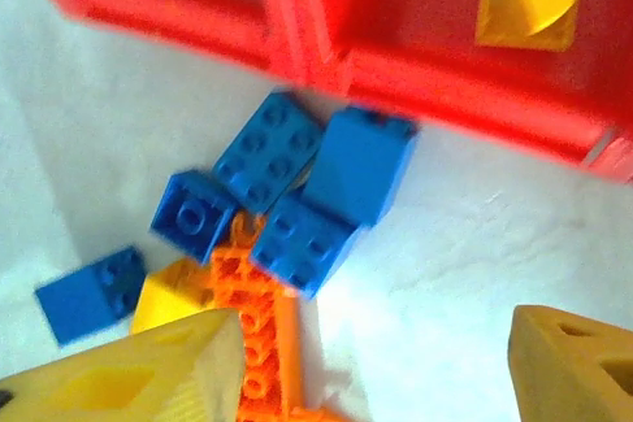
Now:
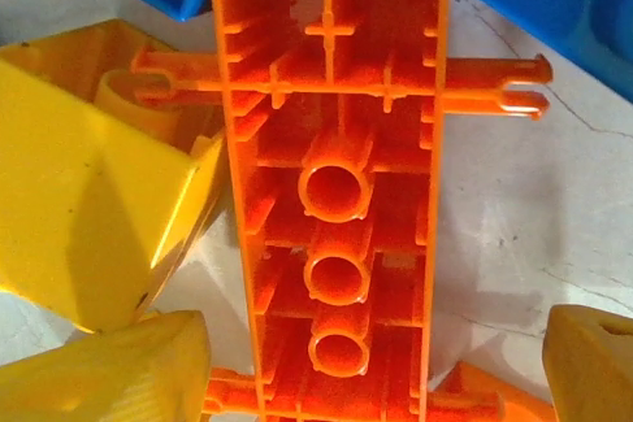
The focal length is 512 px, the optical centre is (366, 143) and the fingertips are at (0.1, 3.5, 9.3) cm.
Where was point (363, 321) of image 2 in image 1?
[261, 373]
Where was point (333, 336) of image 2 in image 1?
[250, 379]
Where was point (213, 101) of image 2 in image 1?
[211, 290]
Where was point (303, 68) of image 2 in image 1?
[236, 280]
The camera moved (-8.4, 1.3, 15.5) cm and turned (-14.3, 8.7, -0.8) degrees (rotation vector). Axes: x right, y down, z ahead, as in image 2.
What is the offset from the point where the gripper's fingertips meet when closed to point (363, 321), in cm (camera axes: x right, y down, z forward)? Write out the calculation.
Same point in image 1: (261, 373)
Lens distortion: small
Without the rotation = (261, 373) rotated by (14.3, -8.7, 0.8) degrees = (186, 236)
Parallax in x = 186 − 363 = -177 px
Pixels from centre = 186 − 366 = -180 px
Depth = (focal length × move right − pixels from centre × move ahead) ÷ parallax = (512 × (-8.4) − (-180) × 15.5) ÷ (-177) = (-4300.8 − (-2790)) ÷ (-177) = -1510.8 ÷ (-177) = 8.5 cm
Right of the camera = (x − centre x) × depth ÷ focal length = (363 − 366) × 8.5 ÷ 512 = 0.0 cm
Down from the camera = (y − centre y) × depth ÷ focal length = (321 − 143) × 8.5 ÷ 512 = 3.0 cm
From the fingertips = (right, down, depth) − fingertips = (0.0, 3.0, 8.5) − (0.1, 3.5, 9.3) = (-0.1, -0.5, -0.8) cm
Is that point where the fingertips would close? yes
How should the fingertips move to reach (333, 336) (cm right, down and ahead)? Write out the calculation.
Same point in image 1: (250, 379)
Lens distortion: small
Without the rotation = (250, 379) rotated by (14.3, -8.7, 0.8) degrees = (175, 242)
Parallax in x = 175 − 333 = -158 px
Pixels from centre = 175 − 366 = -191 px
Depth = (focal length × move right − pixels from centre × move ahead) ÷ parallax = (512 × (-8.4) − (-191) × 15.5) ÷ (-158) = (-4300.8 − (-2960.5)) ÷ (-158) = -1340.3 ÷ (-158) = 8.5 cm
Right of the camera = (x − centre x) × depth ÷ focal length = (333 − 366) × 8.5 ÷ 512 = -0.5 cm
Down from the camera = (y − centre y) × depth ÷ focal length = (336 − 143) × 8.5 ÷ 512 = 3.2 cm
From the fingertips = (right, down, depth) − fingertips = (-0.5, 3.2, 8.5) − (0.1, 3.5, 9.3) = (-0.6, -0.3, -0.8) cm
Is that point where the fingertips would close? yes
